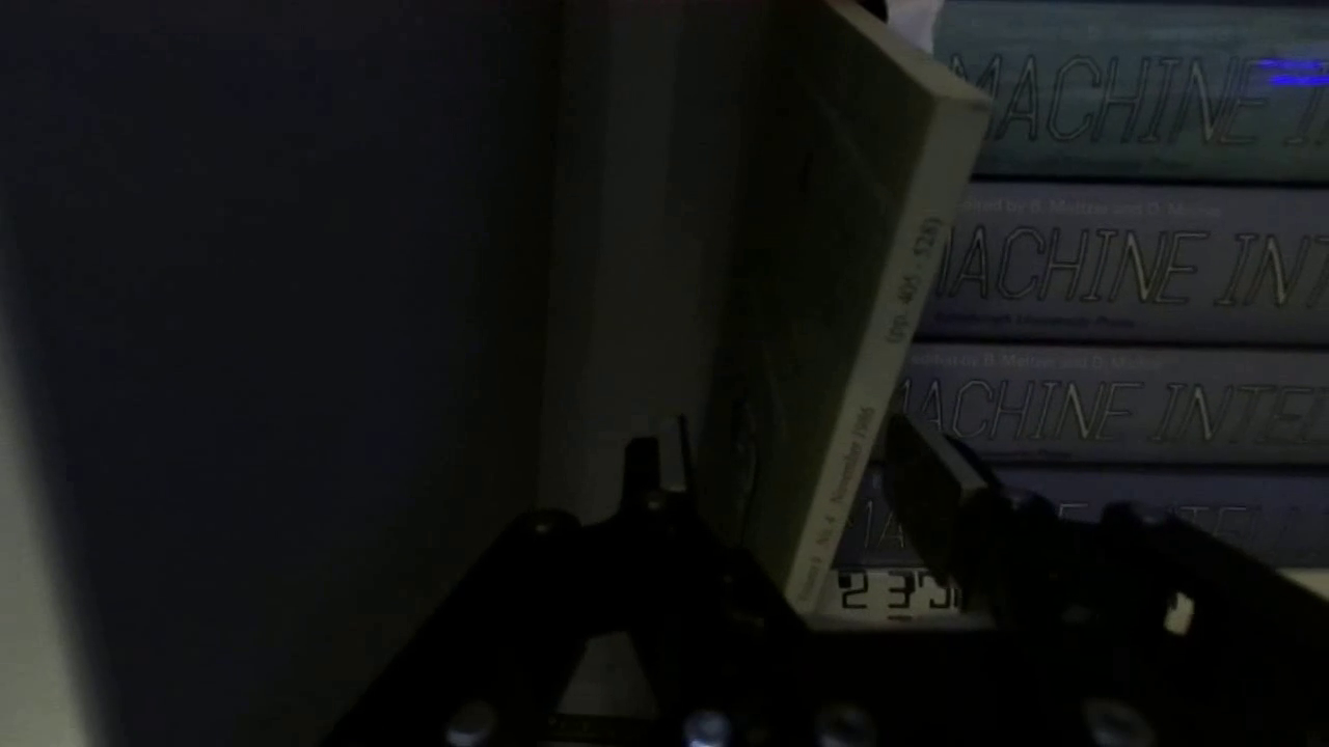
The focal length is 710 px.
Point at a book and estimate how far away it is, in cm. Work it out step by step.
Pixel: (1137, 263)
Endpoints: (1123, 340), (1125, 185)
Size in pixels = sqrt((1125 - 1123)**2 + (340 - 185)**2) = 155 px
Physical size ~ 4.2 cm
Depth = focal length * physical size / size in pixels = 710 * 4.2 / 155 = 19.2 cm
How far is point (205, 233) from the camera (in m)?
0.075
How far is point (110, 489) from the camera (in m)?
0.066
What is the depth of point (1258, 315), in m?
0.189
